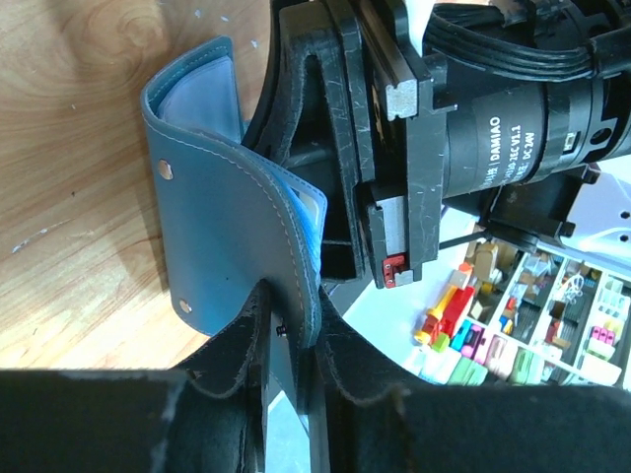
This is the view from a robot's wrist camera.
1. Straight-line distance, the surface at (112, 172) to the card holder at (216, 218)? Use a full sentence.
In the real scene, the surface at (112, 172) and the card holder at (216, 218) are separated by 5.0 cm, point to point.
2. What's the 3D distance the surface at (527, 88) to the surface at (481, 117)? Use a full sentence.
The actual distance between the surface at (527, 88) and the surface at (481, 117) is close to 1.5 cm.
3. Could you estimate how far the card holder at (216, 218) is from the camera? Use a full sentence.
The range from the camera to the card holder at (216, 218) is 13.6 cm.
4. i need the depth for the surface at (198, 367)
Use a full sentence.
In this image, the depth of the surface at (198, 367) is roughly 7.6 cm.
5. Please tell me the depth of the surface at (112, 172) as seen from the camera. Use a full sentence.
Measured from the camera, the surface at (112, 172) is 15.4 cm away.
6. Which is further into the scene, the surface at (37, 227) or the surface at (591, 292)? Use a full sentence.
For the surface at (37, 227) versus the surface at (591, 292), the deeper object is the surface at (591, 292).
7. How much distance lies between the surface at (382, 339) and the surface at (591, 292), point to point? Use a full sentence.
The distance of the surface at (382, 339) from the surface at (591, 292) is about 468.0 cm.
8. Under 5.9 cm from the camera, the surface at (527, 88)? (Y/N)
N
